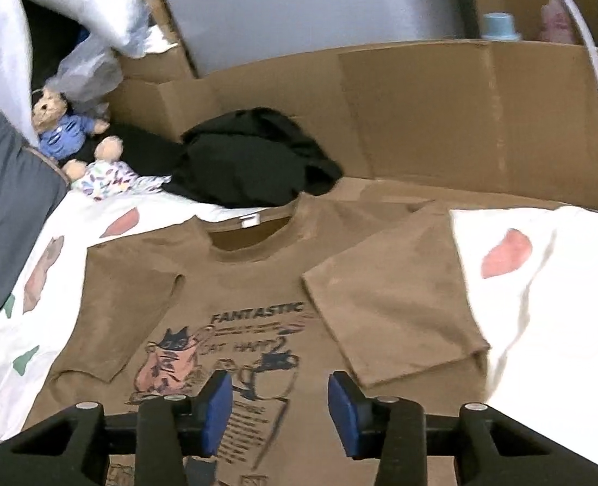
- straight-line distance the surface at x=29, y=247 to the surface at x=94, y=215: 15.6 centimeters.
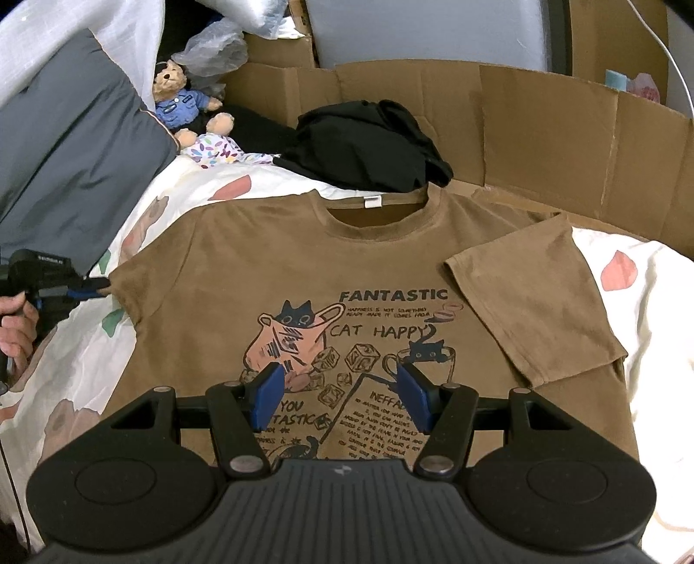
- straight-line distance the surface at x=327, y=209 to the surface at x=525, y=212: 29.0 centimeters.
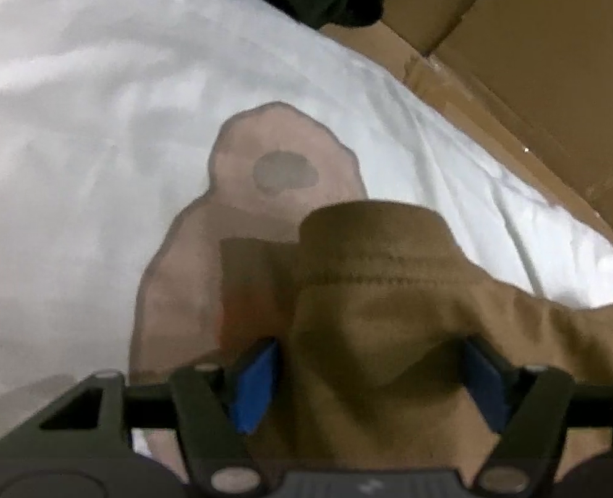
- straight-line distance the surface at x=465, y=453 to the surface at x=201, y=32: 21.6 centimeters.
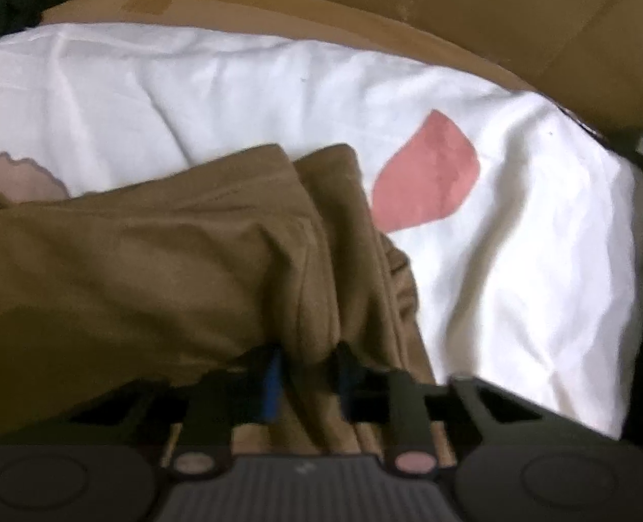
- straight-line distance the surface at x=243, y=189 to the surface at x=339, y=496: 12.4 centimeters.
